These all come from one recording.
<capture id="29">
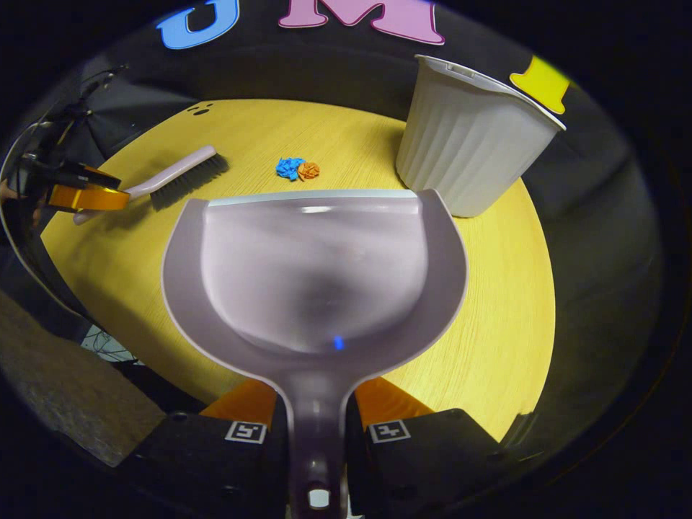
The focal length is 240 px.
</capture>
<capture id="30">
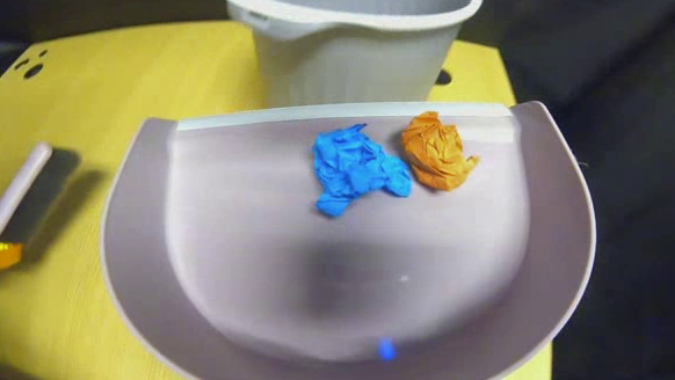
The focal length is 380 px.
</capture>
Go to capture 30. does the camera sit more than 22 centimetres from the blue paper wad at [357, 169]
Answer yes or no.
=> no
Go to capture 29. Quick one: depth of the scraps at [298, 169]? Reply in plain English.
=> The z-distance from the camera to the scraps at [298, 169] is 32.1 centimetres.
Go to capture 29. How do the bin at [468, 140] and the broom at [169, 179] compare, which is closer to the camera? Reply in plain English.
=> From the camera's viewpoint, the closer of the bin at [468, 140] and the broom at [169, 179] is the bin.
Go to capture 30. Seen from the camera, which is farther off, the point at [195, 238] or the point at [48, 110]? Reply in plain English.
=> From the camera's viewpoint, the farther of the point at [195, 238] and the point at [48, 110] is the point at [48, 110].
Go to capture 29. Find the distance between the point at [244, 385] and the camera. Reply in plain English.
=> The z-distance from the camera to the point at [244, 385] is 9.9 centimetres.
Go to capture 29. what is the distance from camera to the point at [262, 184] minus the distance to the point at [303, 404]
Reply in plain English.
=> Compared with the point at [303, 404], the point at [262, 184] is farther from the lens by 22.7 centimetres.
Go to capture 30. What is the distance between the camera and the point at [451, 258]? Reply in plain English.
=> The depth of the point at [451, 258] is 16.0 centimetres.
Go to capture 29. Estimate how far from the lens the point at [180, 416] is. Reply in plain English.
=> The camera's distance to the point at [180, 416] comes out to 5.3 centimetres.
